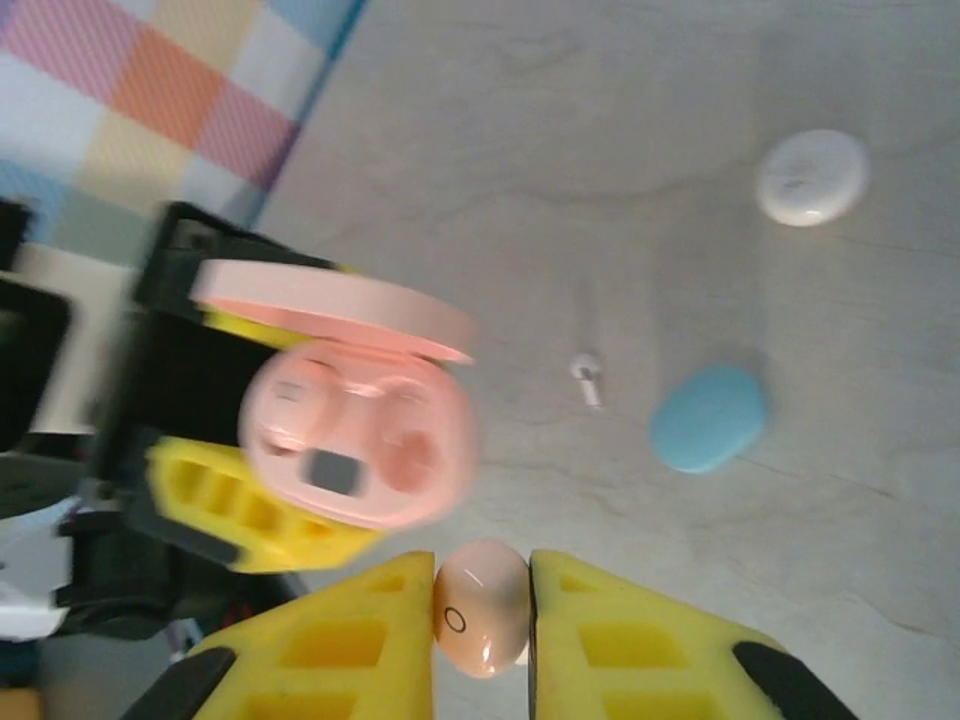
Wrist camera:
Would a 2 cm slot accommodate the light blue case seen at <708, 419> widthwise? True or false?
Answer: false
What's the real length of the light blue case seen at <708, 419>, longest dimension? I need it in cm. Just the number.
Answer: 5.9
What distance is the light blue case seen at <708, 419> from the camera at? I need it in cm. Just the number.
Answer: 28.6
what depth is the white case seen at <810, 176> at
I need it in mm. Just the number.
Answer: 289
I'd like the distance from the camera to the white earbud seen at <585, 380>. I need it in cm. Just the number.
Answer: 35.0
